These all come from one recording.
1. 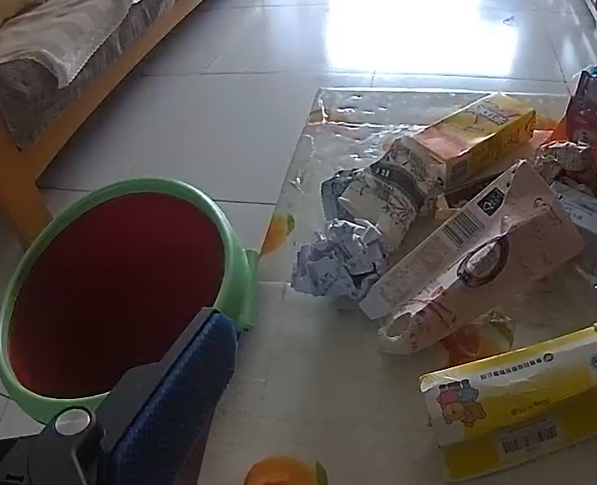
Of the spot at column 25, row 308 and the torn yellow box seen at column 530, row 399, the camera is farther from the spot at column 25, row 308.
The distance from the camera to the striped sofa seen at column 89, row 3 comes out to 1.233 m.
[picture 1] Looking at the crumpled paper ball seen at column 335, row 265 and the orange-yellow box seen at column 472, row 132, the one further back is the orange-yellow box.
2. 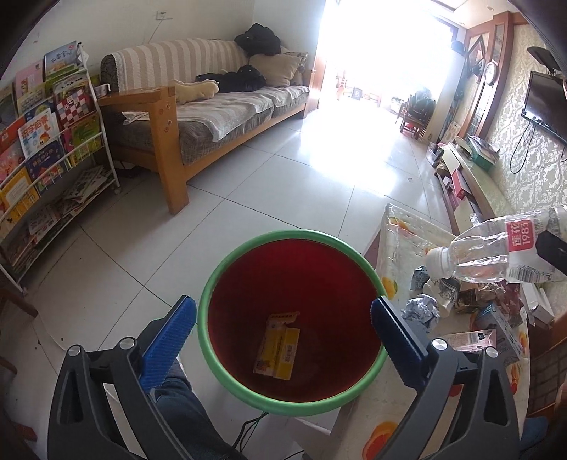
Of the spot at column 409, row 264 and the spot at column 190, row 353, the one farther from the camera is the spot at column 190, row 353.
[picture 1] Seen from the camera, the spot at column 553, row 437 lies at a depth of 0.277 m.
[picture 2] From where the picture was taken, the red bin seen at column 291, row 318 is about 0.365 m away.
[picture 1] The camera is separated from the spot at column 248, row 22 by 1.914 m.
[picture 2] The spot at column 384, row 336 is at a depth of 0.087 m.
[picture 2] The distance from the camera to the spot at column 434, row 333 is 0.262 m.
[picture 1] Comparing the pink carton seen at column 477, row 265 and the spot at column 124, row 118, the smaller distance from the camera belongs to the pink carton seen at column 477, row 265.
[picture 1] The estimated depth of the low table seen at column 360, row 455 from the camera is 0.310 m.
